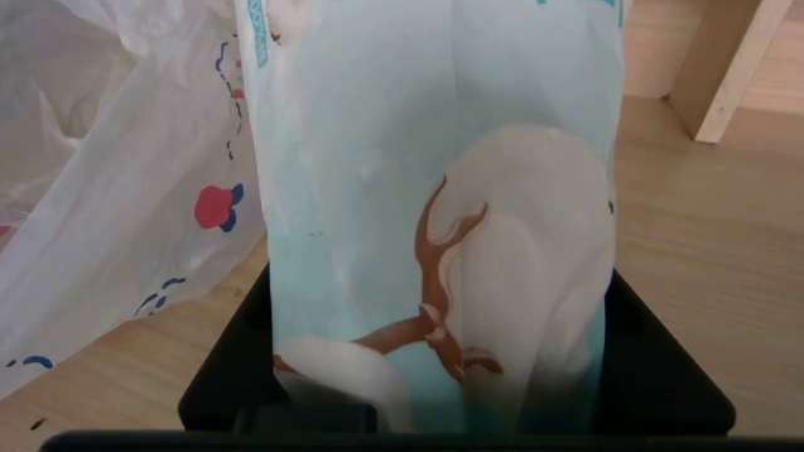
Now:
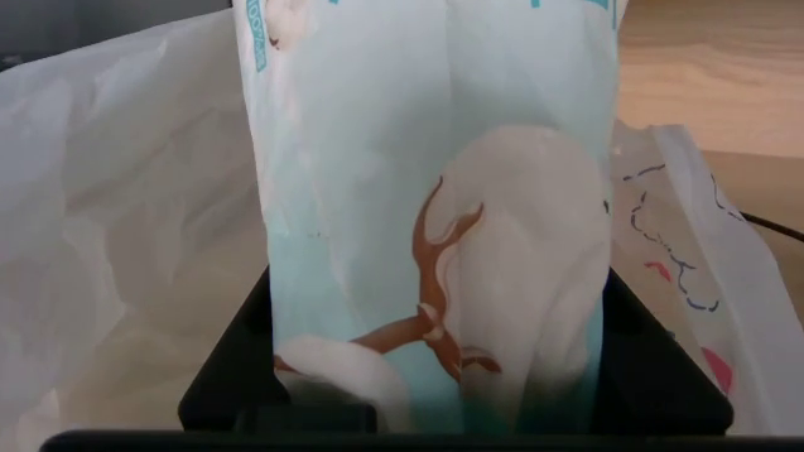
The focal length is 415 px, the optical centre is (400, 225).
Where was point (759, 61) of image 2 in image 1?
out of view
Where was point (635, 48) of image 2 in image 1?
out of view
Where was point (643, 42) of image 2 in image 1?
out of view
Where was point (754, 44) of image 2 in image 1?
out of view
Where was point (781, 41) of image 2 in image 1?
out of view
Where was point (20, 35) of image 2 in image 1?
out of view
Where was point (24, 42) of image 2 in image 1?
out of view
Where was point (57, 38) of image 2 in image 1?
out of view
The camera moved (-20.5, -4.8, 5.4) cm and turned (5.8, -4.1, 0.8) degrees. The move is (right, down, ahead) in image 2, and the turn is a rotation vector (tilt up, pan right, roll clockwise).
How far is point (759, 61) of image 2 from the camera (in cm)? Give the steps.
Match in image 1: out of view, so can't triangulate
Estimated depth ~ 37.5 cm
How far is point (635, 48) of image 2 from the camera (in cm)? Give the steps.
Match in image 1: out of view, so can't triangulate
Estimated depth ~ 40.4 cm
